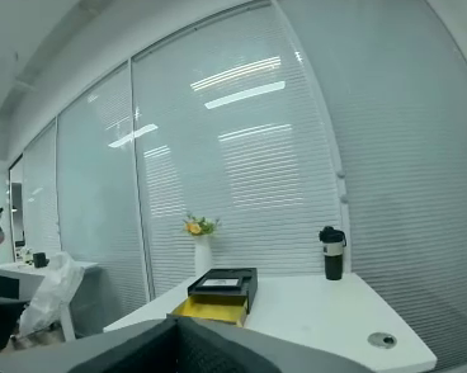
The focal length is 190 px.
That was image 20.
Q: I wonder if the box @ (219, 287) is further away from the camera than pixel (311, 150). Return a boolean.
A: false
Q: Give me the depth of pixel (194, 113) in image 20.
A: 109.2 cm
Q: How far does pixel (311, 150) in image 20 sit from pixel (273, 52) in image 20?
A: 59.9 cm
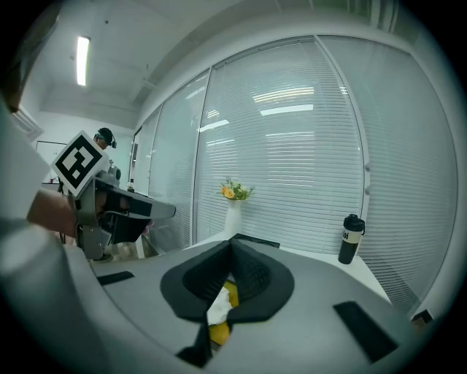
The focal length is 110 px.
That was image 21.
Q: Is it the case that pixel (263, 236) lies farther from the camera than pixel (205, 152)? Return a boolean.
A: false
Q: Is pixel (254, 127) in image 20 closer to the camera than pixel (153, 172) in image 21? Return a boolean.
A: true
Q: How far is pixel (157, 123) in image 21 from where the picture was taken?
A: 146.0 cm
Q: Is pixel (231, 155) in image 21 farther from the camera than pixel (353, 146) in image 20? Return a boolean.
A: false
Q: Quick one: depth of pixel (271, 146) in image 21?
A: 58.5 cm
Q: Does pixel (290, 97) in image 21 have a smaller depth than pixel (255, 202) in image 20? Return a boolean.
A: true
